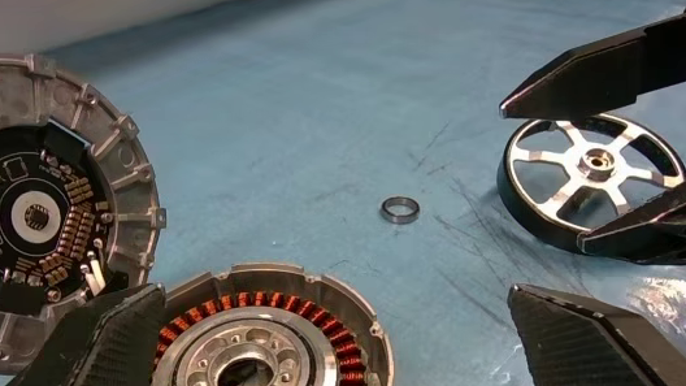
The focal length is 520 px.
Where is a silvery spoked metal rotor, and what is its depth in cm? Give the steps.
Location: (595, 165)
Edges: (511, 213), (643, 126)
Size in pixels = sqrt((643 - 511)^2 + (213 - 126)^2) = 158 px
Real size ≈ 7.8 cm
Distance = focal length * real size / size in pixels = 520 * 7.8 / 158 = 25.7 cm
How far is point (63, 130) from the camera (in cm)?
15.9
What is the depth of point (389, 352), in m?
0.17
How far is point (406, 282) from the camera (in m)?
0.24
